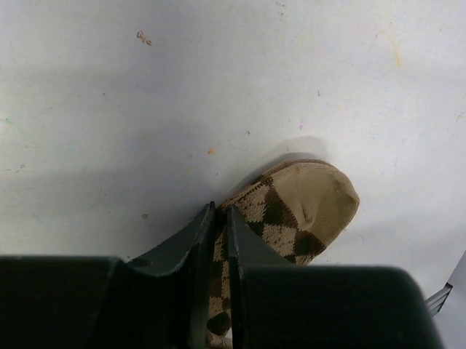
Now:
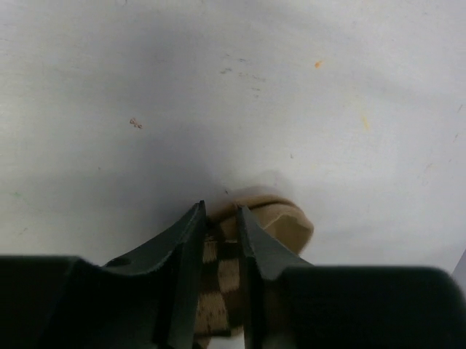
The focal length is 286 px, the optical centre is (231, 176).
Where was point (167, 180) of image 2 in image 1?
[183, 114]
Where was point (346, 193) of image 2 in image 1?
[375, 141]
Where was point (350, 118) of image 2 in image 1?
[383, 50]
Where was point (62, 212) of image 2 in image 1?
[64, 148]
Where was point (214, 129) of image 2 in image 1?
[234, 53]
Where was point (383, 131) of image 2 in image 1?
[416, 69]
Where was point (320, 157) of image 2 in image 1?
[350, 96]
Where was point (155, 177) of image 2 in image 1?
[169, 110]
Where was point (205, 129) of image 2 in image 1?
[224, 51]
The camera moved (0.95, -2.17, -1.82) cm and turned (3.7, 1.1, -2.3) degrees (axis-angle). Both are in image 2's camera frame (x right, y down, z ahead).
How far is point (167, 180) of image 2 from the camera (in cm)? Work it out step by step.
In image 1: (183, 114)
Lens distortion: small
Without the rotation = (183, 114) rotated by (-3.7, -1.1, 2.3) degrees = (180, 131)
Shift in y = 131 - 180 = -49 px
Pixels from centre = 131 - 176 = -45 px
Depth = (focal length × move down - pixels from centre × move ahead) / shift = (286 × (-2.17) - (-45) × (-1.82)) / (-49) = (-620.62 - 81.9) / (-49) = -702.52 / (-49) = 14.3 cm
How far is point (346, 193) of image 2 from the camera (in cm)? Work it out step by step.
In image 1: (375, 141)
Lens distortion: small
Without the rotation = (375, 141) rotated by (-3.7, -1.1, 2.3) degrees = (368, 165)
Shift in y = 165 - 193 = -28 px
Pixels from centre = 165 - 176 = -11 px
Depth = (focal length × move down - pixels from centre × move ahead) / shift = (286 × (-2.17) - (-11) × (-1.82)) / (-28) = (-620.62 - 20.02) / (-28) = -640.64 / (-28) = 22.9 cm
